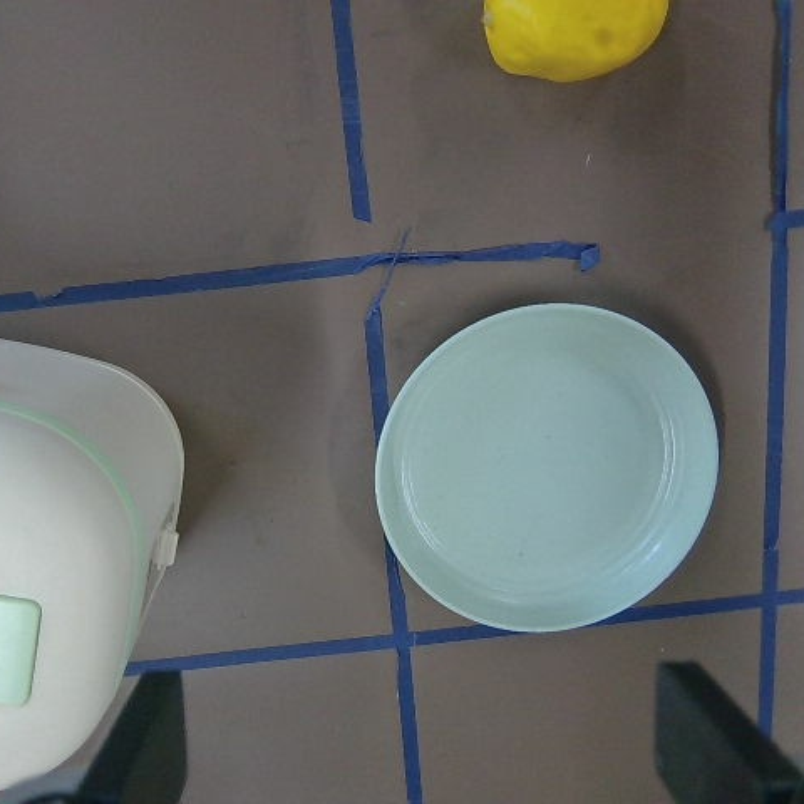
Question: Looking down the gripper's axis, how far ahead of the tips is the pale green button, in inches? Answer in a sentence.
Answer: The pale green button lies ahead of the gripper tips, along the gripper axis, by 5.0 inches.

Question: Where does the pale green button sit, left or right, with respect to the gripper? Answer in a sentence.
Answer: To grasp the pale green button, the jaws have to slide left.

